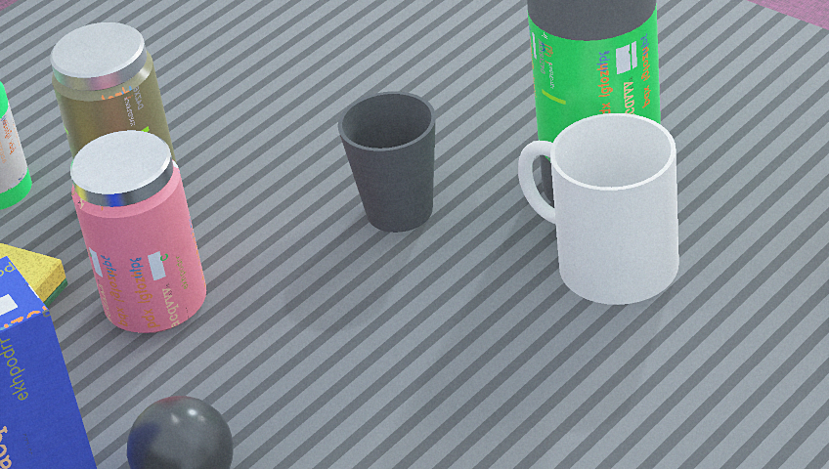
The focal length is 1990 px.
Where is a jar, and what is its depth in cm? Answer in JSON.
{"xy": [138, 232], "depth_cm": 132.0}
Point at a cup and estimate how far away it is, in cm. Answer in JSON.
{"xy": [395, 170], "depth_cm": 139.4}
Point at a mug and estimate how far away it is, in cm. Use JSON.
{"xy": [616, 223], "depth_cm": 131.0}
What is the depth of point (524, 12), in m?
1.639
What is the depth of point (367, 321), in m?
1.370
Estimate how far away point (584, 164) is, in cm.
137.4
